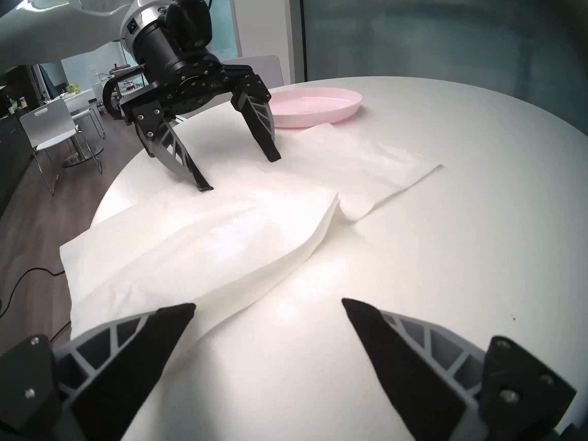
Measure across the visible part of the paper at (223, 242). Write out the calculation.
Actual span: about 20.1 cm
Edges: (71, 320), (328, 189)
Apparent span = sqrt((328 - 71)^2 + (320 - 189)^2) = 288 px
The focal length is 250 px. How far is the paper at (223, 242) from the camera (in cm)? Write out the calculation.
Depth = focal length * actual span / apparent span = 250 * 20.1 / 288 = 17.4 cm
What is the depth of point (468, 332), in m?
0.102
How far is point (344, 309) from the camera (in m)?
0.122
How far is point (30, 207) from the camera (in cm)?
213.6
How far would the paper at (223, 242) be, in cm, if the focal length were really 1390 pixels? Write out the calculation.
Depth = focal length * actual span / apparent span = 1390 * 20.1 / 288 = 97.0 cm
